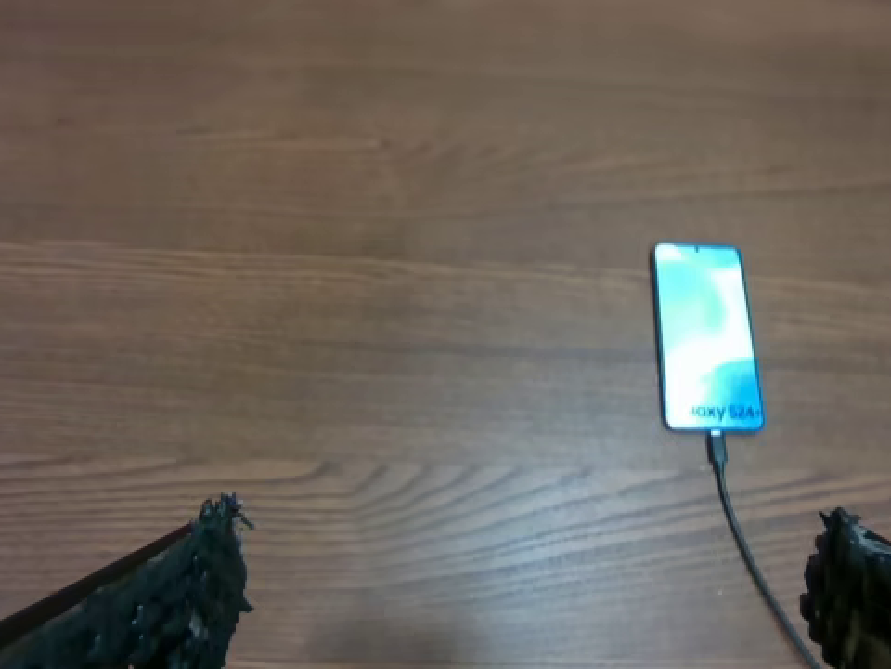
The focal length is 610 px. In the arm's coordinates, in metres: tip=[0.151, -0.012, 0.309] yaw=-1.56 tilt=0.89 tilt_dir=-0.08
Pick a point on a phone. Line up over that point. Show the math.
Phone: at (711, 396)
Where the gripper would land: (470, 595)
Gap right in the image ≈ 0.172 m
Gap up in the image ≈ 0.138 m
Image right, in the arm's axes = (cos(yaw), sin(yaw)) = (cos(-1.56), sin(-1.56)) = (0.011, -1.000)
Image up, in the arm's axes = (-sin(yaw), cos(yaw)) = (1.000, 0.011)
Move = gap right · image right + gap up · image up = 0.172 · (0.011, -1.000) + 0.138 · (1.000, 0.011) = (0.140, -0.170) m
Target = tip + move = (0.151, -0.012) + (0.140, -0.170) = (0.291, -0.182) m
Distance to move = √(0.140² + (-0.170)²) = 0.220 m
Already lined up (within 0.02 m)? 0.220 ≥ 0.02, so no
